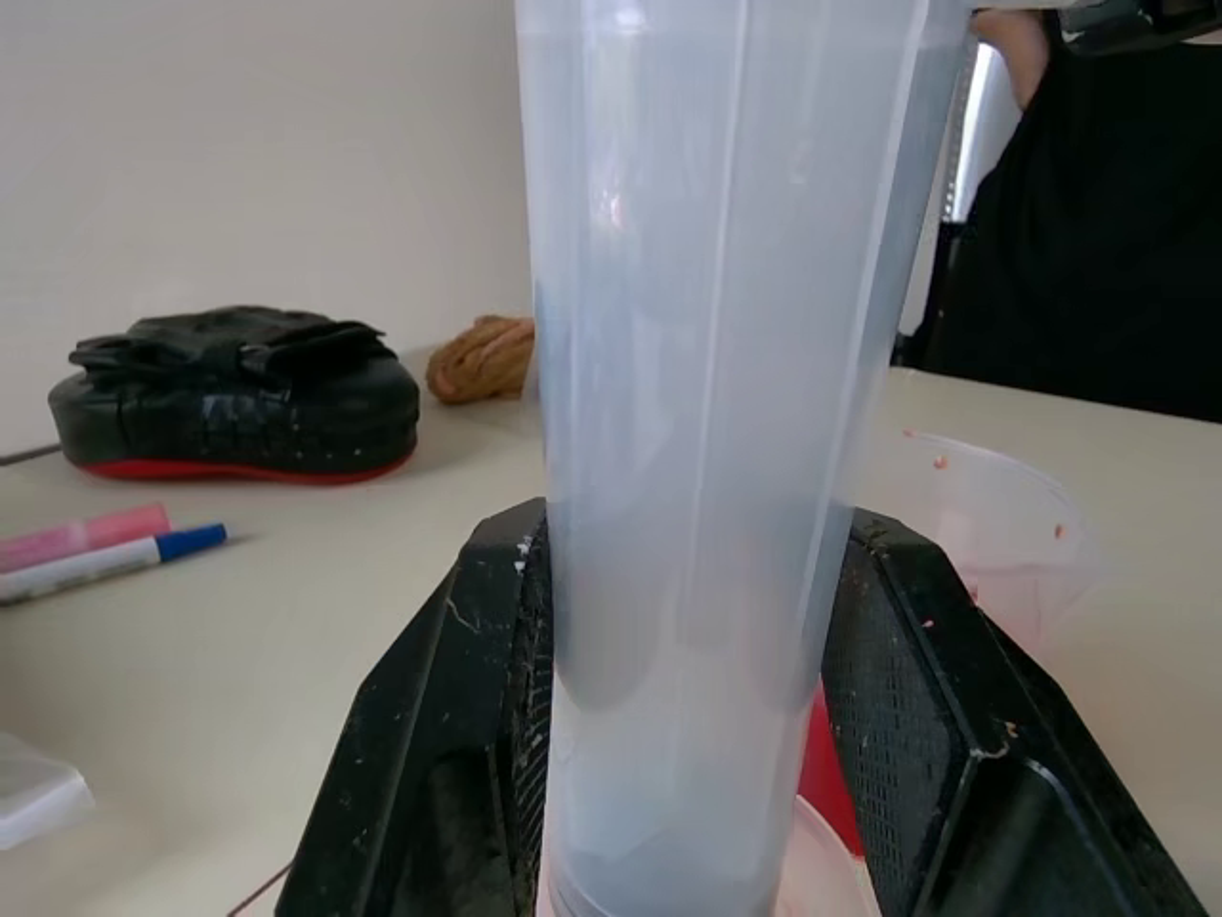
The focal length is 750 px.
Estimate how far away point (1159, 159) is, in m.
0.77
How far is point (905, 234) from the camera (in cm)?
6.7
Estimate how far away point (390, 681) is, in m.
0.07
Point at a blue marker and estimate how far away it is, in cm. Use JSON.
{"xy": [105, 553], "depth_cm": 35.1}
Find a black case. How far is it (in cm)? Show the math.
Position in the image: (239, 390)
Edge pixels: (54, 389), (419, 397)
Span in the image = √((419 − 54)² + (397 − 389)²) = 365 px
Physical span ≈ 22.0 cm
Distance = focal length × physical span ÷ span in the image = 750 × 22.0 ÷ 365 = 45.2 cm
